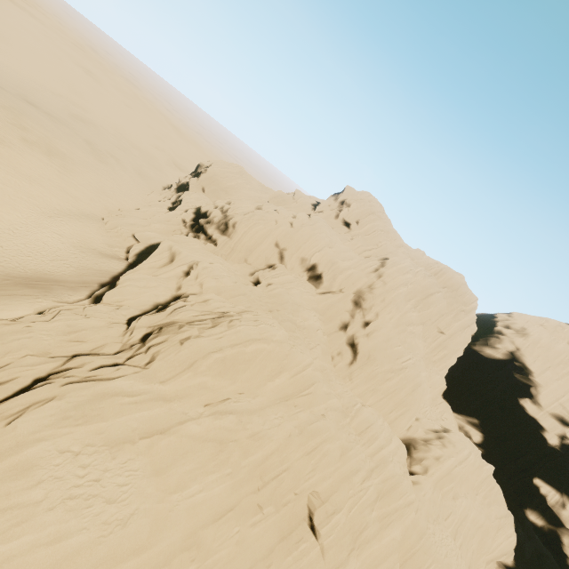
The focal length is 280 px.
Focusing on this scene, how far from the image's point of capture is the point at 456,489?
2828 centimetres

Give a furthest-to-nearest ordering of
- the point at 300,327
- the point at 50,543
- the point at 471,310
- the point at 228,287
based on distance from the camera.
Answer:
the point at 471,310
the point at 300,327
the point at 228,287
the point at 50,543

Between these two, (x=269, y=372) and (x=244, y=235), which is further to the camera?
(x=244, y=235)

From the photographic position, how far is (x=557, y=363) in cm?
3584

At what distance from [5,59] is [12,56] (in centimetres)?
671

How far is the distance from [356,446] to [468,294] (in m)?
31.5

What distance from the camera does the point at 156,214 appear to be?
46.5m

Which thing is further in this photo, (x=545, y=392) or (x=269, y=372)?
(x=545, y=392)

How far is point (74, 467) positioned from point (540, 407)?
46.2 meters

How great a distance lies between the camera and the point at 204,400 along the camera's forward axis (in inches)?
611

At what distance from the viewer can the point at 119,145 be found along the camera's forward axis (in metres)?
72.8

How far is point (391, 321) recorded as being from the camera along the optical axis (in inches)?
1256

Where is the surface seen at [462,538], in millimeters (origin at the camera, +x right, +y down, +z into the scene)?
(16173, 23030, 25812)

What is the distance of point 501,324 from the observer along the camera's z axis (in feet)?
137

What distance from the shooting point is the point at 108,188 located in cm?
4681

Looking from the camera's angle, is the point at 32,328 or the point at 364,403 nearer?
the point at 32,328

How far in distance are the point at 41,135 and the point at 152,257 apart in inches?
1244

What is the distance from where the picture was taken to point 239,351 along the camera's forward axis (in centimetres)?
1630

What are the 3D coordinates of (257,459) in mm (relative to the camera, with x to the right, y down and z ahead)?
(-1564, 10074, 16406)

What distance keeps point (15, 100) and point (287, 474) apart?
67061 millimetres

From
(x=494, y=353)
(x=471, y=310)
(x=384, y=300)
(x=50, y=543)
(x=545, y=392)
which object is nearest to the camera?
(x=50, y=543)

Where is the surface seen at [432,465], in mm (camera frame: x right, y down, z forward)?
(14333, 17518, 27547)

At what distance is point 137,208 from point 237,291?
3502 centimetres
